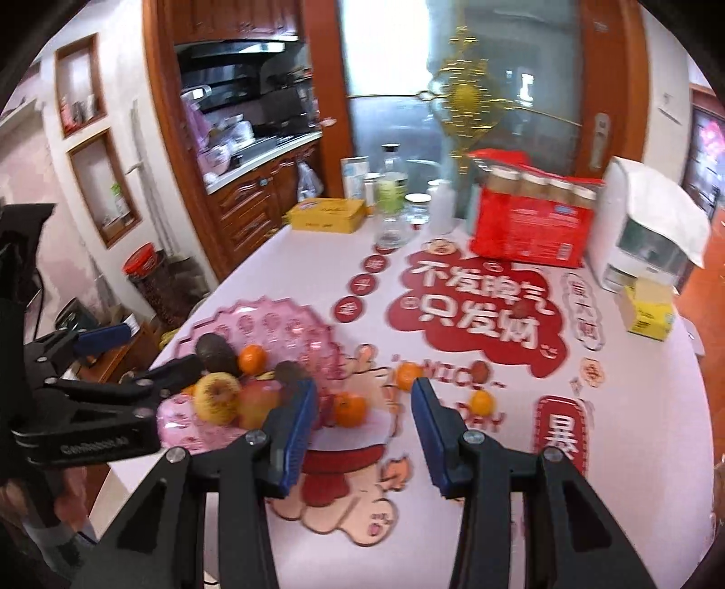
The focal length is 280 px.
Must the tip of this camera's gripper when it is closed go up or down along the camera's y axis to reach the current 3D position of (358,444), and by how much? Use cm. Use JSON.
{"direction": "down", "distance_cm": 12.8}

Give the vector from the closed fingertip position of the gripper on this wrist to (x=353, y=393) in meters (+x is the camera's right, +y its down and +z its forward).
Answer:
(-0.015, 0.075, 0.240)

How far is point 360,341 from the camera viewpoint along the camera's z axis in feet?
1.42

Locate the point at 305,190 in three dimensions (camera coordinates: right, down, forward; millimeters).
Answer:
(-414, -868, 1816)

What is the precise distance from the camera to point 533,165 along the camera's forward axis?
53.0cm

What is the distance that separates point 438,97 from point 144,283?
4.699ft

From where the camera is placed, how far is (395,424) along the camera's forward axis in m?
0.33

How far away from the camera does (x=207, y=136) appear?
1.10m

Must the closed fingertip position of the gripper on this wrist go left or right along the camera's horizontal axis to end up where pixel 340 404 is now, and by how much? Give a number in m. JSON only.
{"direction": "left", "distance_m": 0.029}

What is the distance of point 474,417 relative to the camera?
32.5 centimetres

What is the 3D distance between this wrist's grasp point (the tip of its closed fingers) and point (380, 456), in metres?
0.22

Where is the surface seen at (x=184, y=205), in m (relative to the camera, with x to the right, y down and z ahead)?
(-0.857, -0.509, 1.051)

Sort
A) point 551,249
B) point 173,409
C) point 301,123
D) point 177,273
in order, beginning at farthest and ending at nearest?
1. point 301,123
2. point 177,273
3. point 551,249
4. point 173,409

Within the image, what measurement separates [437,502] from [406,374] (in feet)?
0.56

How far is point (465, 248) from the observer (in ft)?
1.94

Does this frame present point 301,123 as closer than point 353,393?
No

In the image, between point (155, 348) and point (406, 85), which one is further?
point (155, 348)

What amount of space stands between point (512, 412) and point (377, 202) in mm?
568

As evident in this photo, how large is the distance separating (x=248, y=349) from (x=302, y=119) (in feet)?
6.95

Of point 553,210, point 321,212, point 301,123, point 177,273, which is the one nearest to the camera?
point 553,210

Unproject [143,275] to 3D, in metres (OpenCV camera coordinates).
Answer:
(-1.059, -0.176, 1.019)

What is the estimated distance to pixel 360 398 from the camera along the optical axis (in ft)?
1.09

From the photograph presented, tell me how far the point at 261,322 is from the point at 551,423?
458mm

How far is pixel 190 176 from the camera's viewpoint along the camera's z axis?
95.1 centimetres

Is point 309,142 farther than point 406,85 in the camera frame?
Yes

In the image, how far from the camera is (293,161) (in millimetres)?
1708

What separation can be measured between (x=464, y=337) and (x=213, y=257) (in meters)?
1.30
